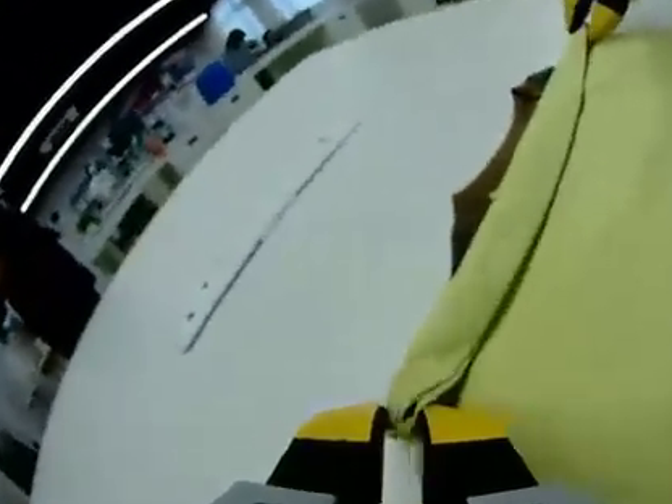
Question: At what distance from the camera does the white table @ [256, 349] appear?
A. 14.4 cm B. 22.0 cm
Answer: B.

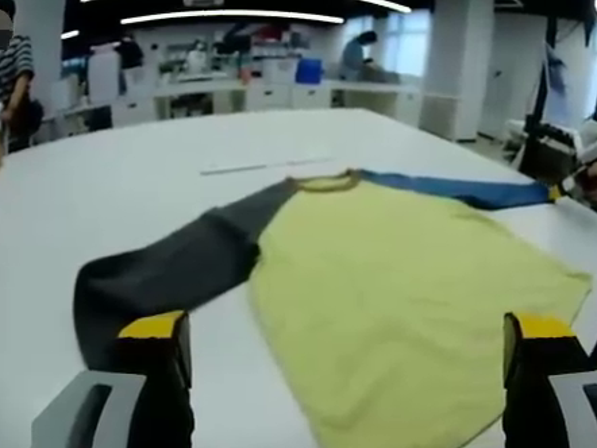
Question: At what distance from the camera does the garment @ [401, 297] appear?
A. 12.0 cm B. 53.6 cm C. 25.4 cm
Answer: C.

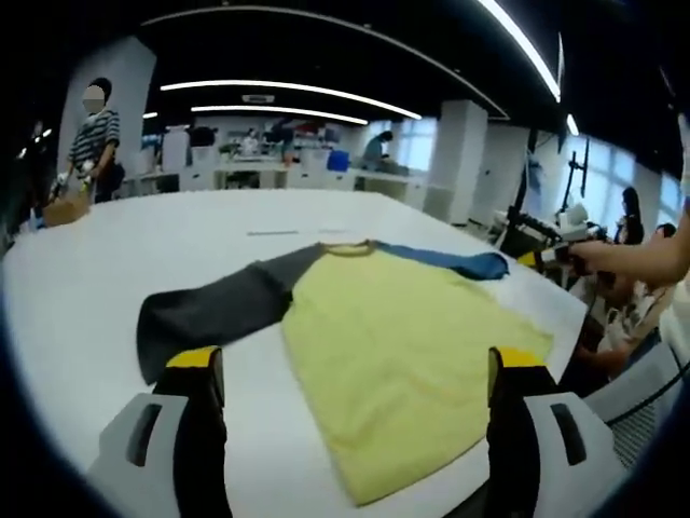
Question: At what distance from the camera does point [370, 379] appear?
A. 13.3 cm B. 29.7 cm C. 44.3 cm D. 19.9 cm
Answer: D.

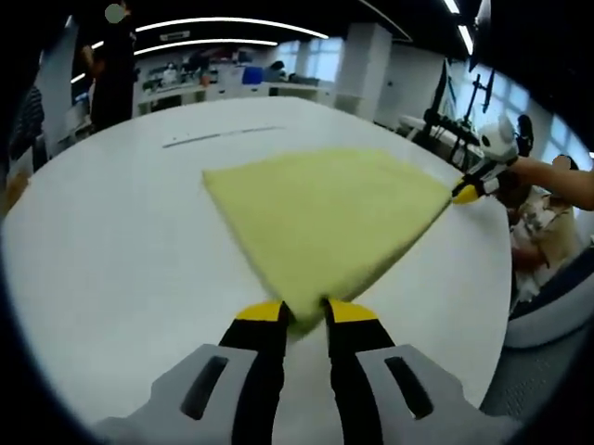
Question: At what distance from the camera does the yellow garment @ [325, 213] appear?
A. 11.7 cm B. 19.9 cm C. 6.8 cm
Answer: B.

